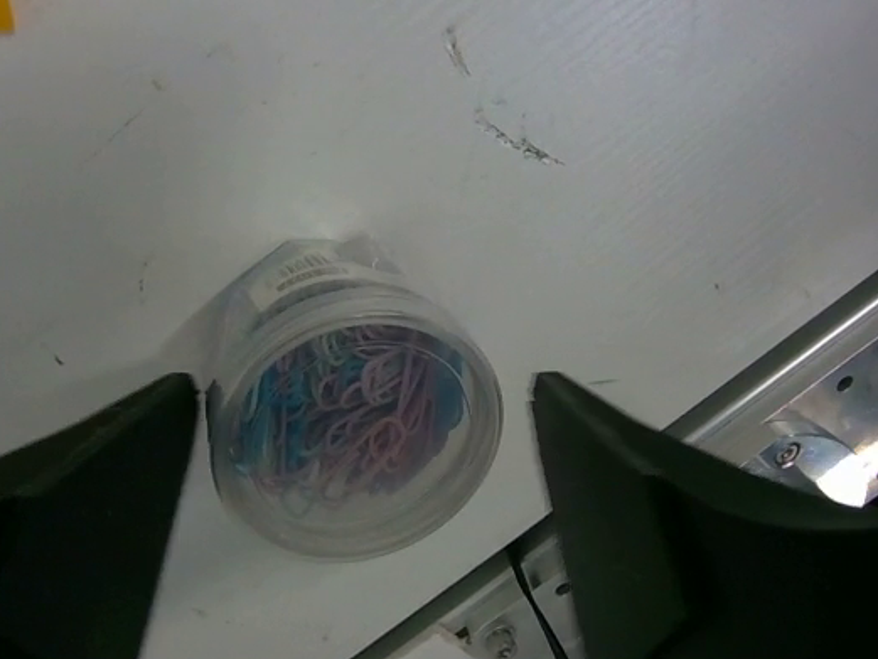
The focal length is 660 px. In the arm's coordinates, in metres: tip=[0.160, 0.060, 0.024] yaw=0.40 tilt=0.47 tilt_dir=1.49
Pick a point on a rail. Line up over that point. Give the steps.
Rail: pixel (787, 375)
Spot straight below the gripper: (362, 378)
Offset right in the picture ≈ 0.153 m
Offset up in the picture ≈ -0.042 m
Picture right, in the arm's axes = (cos(yaw), sin(yaw)) = (cos(0.40), sin(0.40)) = (0.921, 0.389)
Picture up, in the arm's axes = (-sin(yaw), cos(yaw)) = (-0.389, 0.921)
Move = offset right × picture right + offset up × picture up = 0.153 × (0.921, 0.389) + (-0.042) × (-0.389, 0.921) = (0.157, 0.021) m
Target = tip + move = (0.160, 0.060) + (0.157, 0.021) = (0.317, 0.081) m
Length of the move = √(0.157² + 0.021²) = 0.158 m
Lined up already (within 0.02 m)? 0.158 ≥ 0.02, so no
